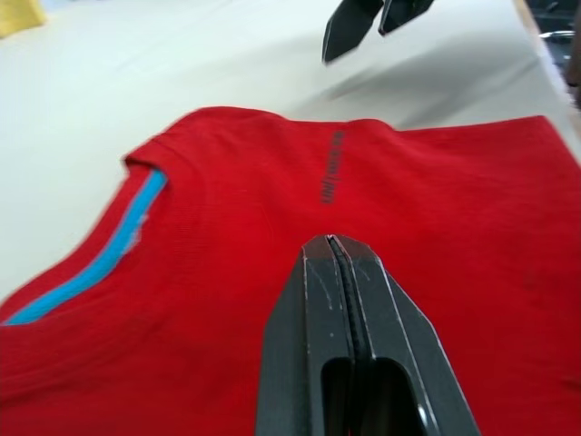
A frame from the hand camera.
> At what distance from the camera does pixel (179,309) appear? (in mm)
roughly 134 mm
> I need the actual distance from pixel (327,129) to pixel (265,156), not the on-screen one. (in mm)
roughly 43 mm
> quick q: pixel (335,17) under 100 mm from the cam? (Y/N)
N
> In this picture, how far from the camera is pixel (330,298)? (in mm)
roughly 65 mm
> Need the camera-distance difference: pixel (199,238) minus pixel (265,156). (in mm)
roughly -35 mm
